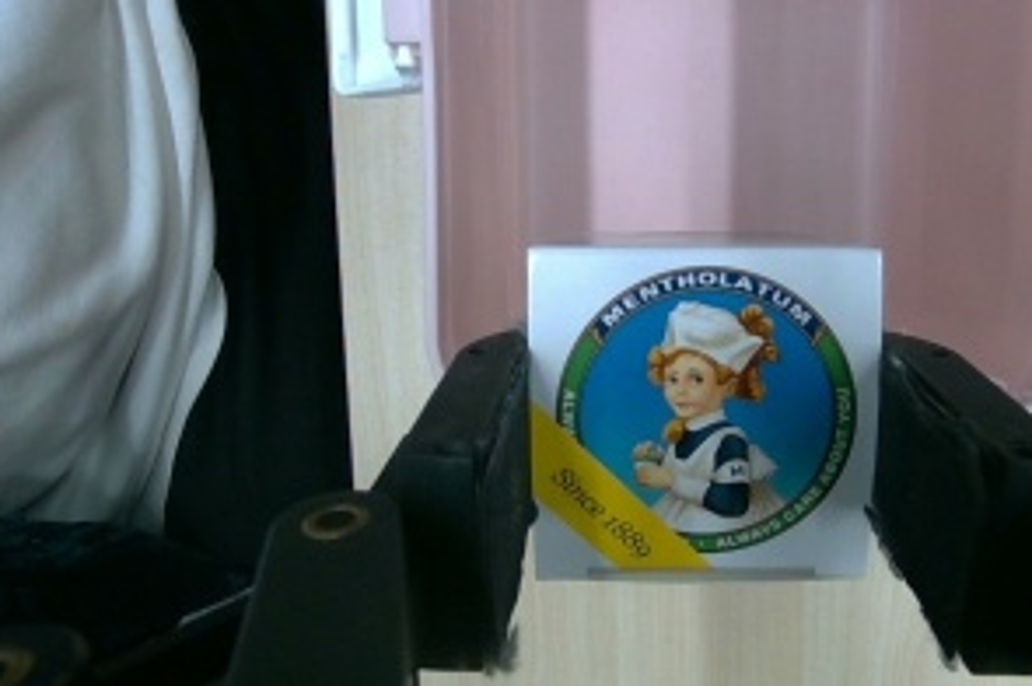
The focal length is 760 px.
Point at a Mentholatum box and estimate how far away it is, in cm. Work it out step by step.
Pixel: (701, 341)
Edge pixels: (704, 246), (704, 575)
Size in the image = 575 - 246 = 329 px
True size ~ 4.1 cm
Distance from the camera = focal length * true size / size in the image = 760 * 4.1 / 329 = 9.5 cm
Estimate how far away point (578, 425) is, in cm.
9.3
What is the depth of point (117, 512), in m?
0.355
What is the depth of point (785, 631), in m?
0.329
